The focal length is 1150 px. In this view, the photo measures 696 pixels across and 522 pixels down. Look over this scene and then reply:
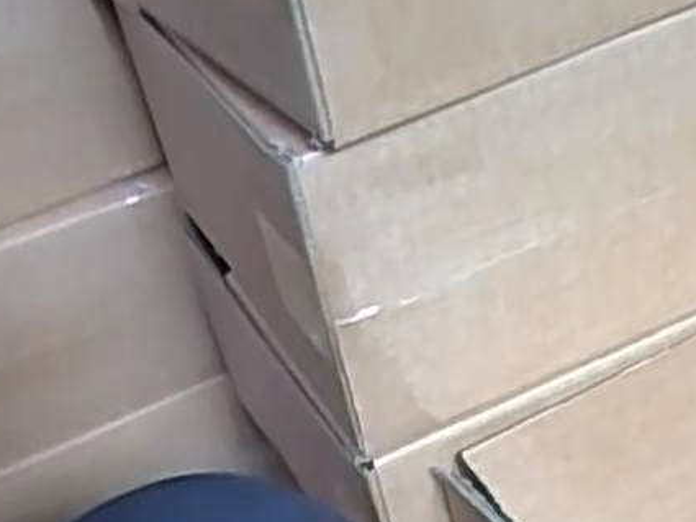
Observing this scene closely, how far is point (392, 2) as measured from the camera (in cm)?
32.5

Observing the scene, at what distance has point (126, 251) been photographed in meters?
0.601

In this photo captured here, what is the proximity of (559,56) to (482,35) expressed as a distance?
0.034 m

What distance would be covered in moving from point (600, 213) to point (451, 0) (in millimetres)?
108

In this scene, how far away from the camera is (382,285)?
0.381 meters

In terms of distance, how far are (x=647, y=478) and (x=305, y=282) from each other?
0.138m

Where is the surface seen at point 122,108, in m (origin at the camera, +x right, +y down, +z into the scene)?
(-0.109, -0.074, 0.570)

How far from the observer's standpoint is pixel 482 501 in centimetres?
40.4

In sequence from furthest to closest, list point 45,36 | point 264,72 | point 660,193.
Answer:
point 45,36, point 660,193, point 264,72

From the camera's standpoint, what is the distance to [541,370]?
429 mm

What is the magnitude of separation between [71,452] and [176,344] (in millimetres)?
80

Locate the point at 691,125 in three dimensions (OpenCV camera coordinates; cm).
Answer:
(12.2, -4.8, 40.1)

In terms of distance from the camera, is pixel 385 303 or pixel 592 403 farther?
pixel 592 403

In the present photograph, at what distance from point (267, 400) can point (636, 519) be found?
0.980 ft

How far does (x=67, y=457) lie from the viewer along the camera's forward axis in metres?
0.637

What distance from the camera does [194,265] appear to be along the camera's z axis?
605 mm

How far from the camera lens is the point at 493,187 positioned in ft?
1.248

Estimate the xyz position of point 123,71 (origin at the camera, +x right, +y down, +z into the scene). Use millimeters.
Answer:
(-105, -90, 555)

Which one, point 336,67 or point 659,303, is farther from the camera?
point 659,303

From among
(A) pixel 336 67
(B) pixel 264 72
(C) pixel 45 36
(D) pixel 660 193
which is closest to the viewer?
(A) pixel 336 67

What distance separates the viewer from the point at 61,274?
59.0cm

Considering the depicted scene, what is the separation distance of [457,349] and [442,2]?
0.130 meters

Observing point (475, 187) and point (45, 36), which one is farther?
point (45, 36)
